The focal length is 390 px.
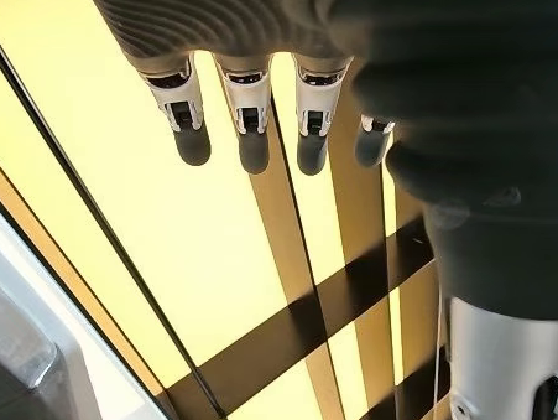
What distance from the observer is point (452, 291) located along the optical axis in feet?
0.27

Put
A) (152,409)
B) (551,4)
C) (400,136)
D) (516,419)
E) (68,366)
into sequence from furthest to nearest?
(152,409) > (68,366) > (516,419) > (400,136) > (551,4)

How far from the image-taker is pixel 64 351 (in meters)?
0.32

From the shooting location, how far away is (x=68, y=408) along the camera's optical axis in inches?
10.43

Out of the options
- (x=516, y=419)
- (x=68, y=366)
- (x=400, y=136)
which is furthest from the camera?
(x=68, y=366)

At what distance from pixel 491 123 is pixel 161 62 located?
0.242 feet

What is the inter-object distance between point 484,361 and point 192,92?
0.11 m

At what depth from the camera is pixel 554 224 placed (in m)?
0.06

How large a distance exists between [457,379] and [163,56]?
0.358 feet

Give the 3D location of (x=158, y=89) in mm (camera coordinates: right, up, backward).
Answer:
(-36, 36, -122)

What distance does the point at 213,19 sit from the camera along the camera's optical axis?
7.9 cm

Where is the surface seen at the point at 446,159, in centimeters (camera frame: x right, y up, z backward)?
(2.7, 0.8, -6.6)

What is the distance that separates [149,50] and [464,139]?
0.07m

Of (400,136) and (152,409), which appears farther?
(152,409)

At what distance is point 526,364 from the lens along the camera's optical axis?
8.3 cm

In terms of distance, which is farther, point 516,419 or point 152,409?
point 152,409

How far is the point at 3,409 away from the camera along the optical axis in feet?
0.91

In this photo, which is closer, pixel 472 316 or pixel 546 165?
pixel 546 165

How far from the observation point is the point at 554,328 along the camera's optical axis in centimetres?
7.6

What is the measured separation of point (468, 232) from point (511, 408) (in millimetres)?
56

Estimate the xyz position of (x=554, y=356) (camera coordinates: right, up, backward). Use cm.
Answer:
(5.8, -3.1, -8.0)

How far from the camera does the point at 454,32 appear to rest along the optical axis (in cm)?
5.6
